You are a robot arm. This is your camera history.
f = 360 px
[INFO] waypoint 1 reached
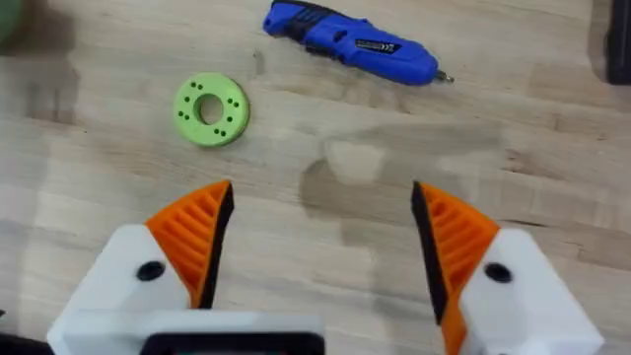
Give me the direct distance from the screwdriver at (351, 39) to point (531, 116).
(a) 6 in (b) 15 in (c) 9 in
c
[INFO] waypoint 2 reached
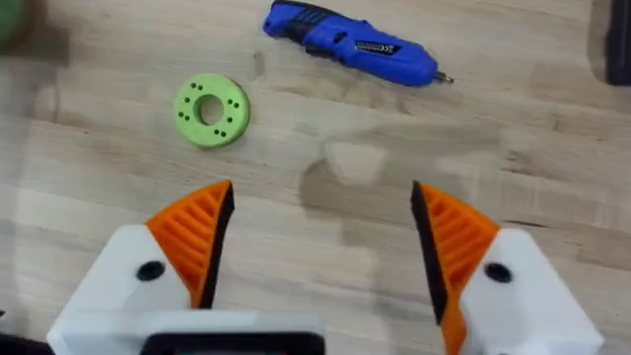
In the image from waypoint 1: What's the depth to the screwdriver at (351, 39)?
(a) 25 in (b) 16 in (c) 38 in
b
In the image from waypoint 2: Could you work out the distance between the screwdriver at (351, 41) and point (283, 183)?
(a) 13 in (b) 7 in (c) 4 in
b
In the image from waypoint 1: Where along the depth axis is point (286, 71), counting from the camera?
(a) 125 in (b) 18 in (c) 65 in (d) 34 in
b
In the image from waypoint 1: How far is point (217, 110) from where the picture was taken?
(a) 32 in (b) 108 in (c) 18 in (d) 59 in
c
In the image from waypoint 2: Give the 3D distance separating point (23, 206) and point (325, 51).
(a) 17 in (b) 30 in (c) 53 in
a
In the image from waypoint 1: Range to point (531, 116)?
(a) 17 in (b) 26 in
a
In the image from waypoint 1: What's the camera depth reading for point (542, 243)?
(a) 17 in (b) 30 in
a
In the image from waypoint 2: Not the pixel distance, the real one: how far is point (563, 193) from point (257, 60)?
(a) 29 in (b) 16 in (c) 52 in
b
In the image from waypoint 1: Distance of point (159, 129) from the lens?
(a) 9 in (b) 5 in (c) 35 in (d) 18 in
d
